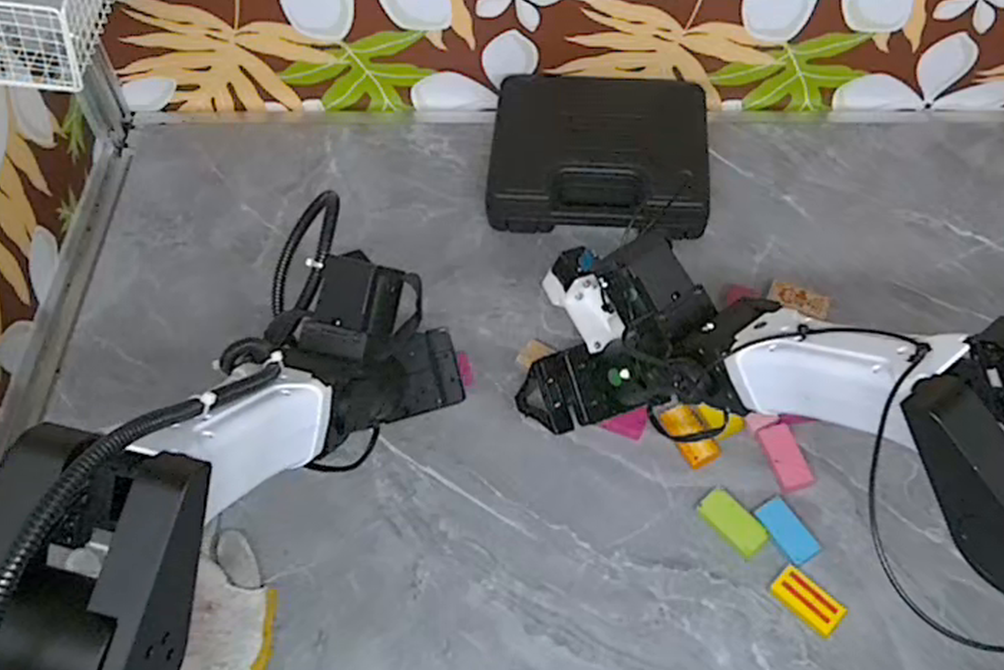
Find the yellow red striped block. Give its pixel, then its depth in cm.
(826, 613), 87.2 cm
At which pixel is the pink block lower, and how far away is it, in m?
(792, 471), 0.942 m
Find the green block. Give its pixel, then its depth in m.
(727, 518), 0.917 m
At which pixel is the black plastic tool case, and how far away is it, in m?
(623, 154), 1.144 m
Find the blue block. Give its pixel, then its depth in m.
(799, 543), 0.906 m
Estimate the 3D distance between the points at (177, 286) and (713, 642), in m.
0.634
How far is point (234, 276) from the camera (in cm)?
109.4
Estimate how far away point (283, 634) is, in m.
0.866
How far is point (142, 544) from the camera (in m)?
0.475
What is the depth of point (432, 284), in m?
1.087
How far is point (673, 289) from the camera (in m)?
0.805
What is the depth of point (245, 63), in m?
1.215
